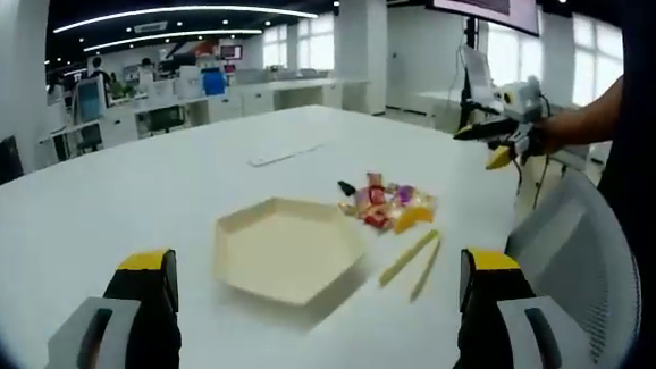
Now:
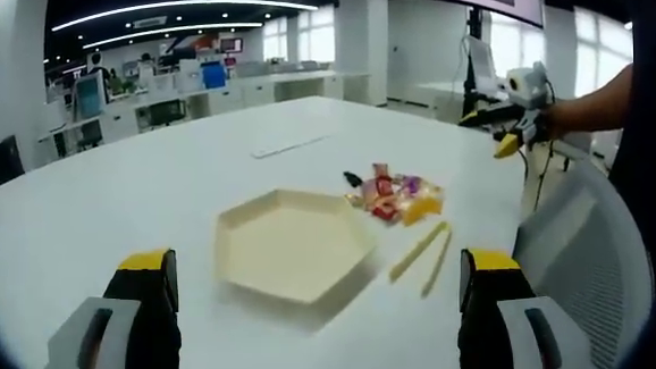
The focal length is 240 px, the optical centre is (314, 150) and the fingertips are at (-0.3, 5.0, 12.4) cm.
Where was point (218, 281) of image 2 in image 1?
[217, 282]
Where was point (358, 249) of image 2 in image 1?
[349, 255]
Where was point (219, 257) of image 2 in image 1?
[218, 260]
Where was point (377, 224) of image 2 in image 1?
[369, 231]
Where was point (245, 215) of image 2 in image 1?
[243, 220]
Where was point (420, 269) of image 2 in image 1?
[410, 275]
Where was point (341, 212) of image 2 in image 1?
[333, 220]
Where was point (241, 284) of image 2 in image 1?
[238, 286]
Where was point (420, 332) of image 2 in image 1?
[408, 333]
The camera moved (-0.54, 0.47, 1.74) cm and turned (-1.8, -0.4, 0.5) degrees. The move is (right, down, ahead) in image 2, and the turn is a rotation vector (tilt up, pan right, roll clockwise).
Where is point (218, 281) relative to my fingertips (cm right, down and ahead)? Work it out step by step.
In image 1: (217, 282)
Lens distortion: too large to triangulate
Estimated depth ~ 24.8 cm
Right of the camera ~ -11.8 cm
Down from the camera ~ 16.1 cm
Offset = (right, down, depth) - fingertips = (-11.8, 16.1, 24.8) - (-0.3, 5.0, 12.4) = (-11.5, 11.1, 12.4) cm
Is that point where the fingertips would close? no
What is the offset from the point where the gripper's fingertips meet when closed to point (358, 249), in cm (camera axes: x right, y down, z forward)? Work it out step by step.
In image 1: (349, 255)
Lens distortion: small
With the camera's turn undone = (349, 255) rotated by (1.8, 0.4, -0.5) degrees = (351, 246)
Shift in x = 351 - 358 = -7 px, too small to triangulate
Estimated depth ~ 29.4 cm
Right of the camera ~ 5.8 cm
Down from the camera ~ 13.0 cm
Offset = (right, down, depth) - fingertips = (5.8, 13.0, 29.4) - (-0.3, 5.0, 12.4) = (6.1, 8.0, 17.0) cm
Is that point where the fingertips would close? no
